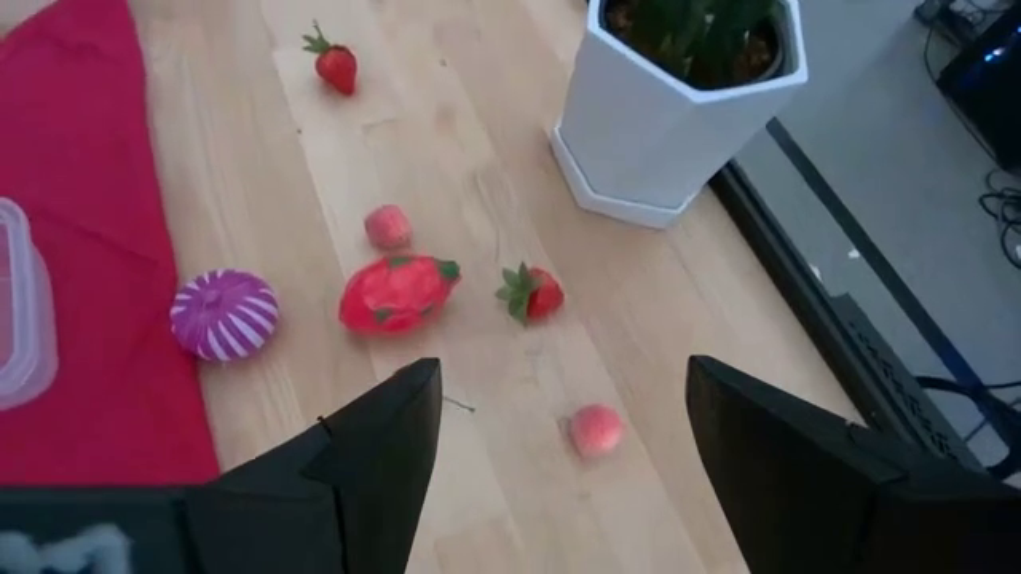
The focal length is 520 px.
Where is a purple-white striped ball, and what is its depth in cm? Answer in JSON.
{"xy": [225, 310], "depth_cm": 28.3}
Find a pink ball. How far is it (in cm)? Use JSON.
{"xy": [597, 428], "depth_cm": 30.7}
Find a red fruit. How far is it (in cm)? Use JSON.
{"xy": [399, 289], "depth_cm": 30.4}
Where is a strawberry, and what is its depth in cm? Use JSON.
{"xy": [530, 292], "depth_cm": 33.3}
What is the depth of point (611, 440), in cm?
30.4
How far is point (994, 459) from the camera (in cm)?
118.4
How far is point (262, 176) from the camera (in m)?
0.370
